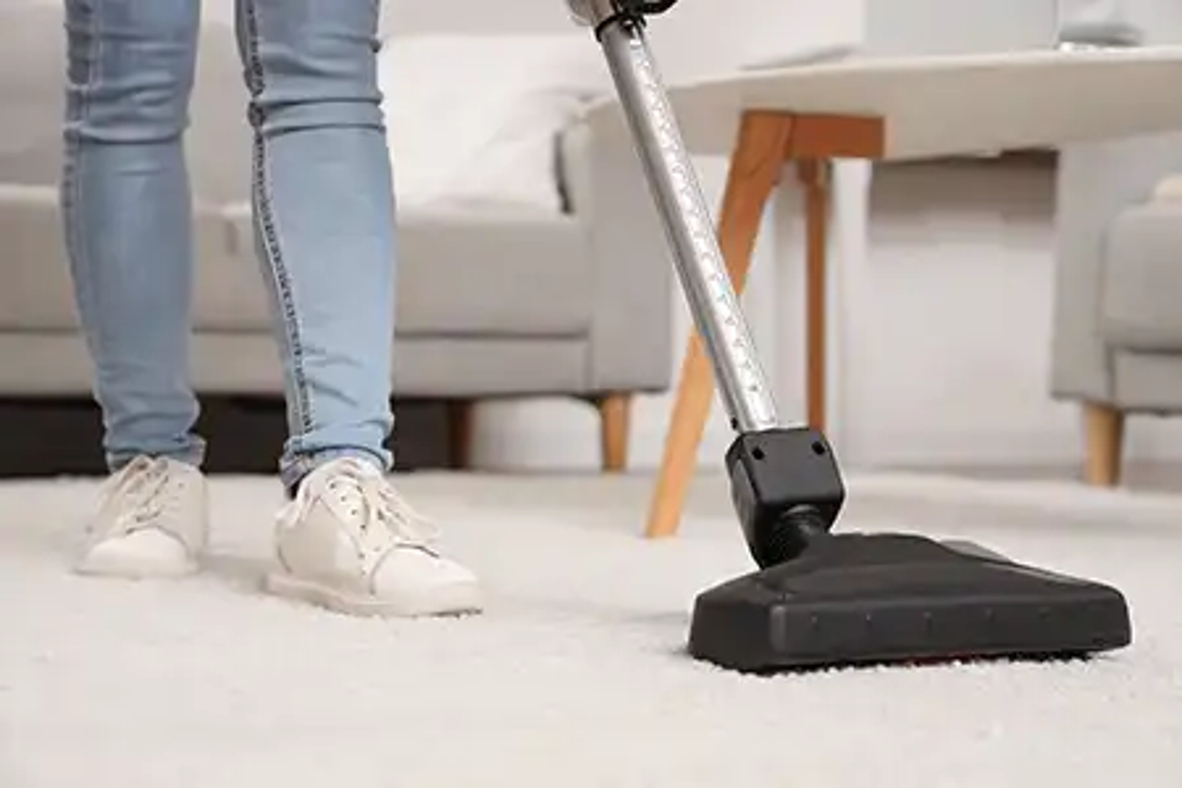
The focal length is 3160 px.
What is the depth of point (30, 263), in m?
3.695
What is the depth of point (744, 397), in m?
2.039
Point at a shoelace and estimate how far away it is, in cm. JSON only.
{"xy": [382, 508], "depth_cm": 217.4}
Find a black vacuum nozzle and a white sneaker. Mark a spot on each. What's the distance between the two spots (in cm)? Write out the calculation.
Black vacuum nozzle: pixel (878, 587), depth ≈ 192.6 cm
White sneaker: pixel (366, 550), depth ≈ 215.0 cm
Difference in the image plane ≈ 32.9 cm
Depth difference = 215.0 − 192.6 = 22.4 cm
Total distance = √(difference in the image plane² + depth difference²) = √(32.9² + 22.4²) = 39.8 cm
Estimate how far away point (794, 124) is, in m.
2.880
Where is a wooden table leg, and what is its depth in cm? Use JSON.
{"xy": [736, 256], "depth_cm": 280.9}
